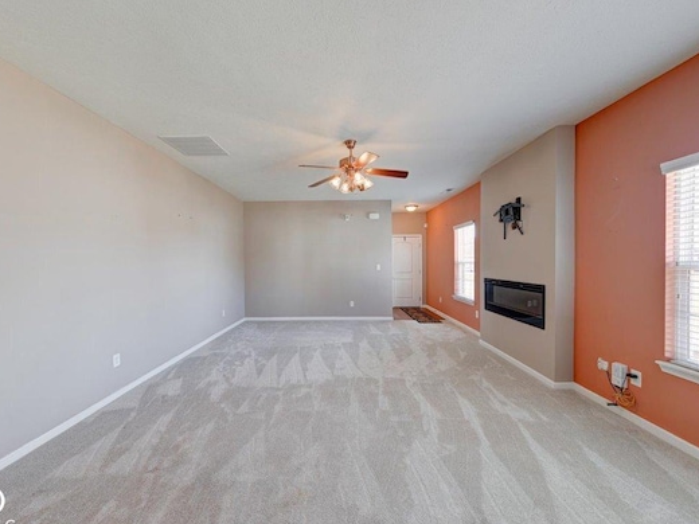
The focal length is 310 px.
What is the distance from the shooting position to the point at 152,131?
306 centimetres

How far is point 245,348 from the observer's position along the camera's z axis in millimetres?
4630

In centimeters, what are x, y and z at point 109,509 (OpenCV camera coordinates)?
(-130, 134, 161)

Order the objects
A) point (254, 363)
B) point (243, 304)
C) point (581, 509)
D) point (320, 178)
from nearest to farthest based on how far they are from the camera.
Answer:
point (581, 509) → point (254, 363) → point (320, 178) → point (243, 304)

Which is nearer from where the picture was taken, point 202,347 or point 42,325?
point 42,325

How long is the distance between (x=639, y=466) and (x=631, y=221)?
1.81 metres

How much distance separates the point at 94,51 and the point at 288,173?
280 centimetres

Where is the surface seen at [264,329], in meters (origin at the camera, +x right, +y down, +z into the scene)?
(-1.67, 1.31, 5.89)

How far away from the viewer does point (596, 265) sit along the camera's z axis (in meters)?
2.97

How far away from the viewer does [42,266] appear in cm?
222

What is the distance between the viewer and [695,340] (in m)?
2.18

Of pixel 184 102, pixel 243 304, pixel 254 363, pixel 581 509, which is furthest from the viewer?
pixel 243 304

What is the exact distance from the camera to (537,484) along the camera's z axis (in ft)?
6.10

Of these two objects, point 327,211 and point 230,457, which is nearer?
point 230,457

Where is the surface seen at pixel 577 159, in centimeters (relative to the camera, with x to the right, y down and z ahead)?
(229, -104, 319)

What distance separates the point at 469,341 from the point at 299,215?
420 centimetres

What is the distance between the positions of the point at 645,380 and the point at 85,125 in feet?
16.7

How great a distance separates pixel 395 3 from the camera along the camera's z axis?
1625 millimetres

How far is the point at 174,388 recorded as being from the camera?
3.14 metres

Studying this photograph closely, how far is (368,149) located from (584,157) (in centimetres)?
217

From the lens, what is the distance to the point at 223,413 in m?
2.66

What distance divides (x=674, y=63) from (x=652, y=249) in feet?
4.25

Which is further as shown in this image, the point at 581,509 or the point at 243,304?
the point at 243,304
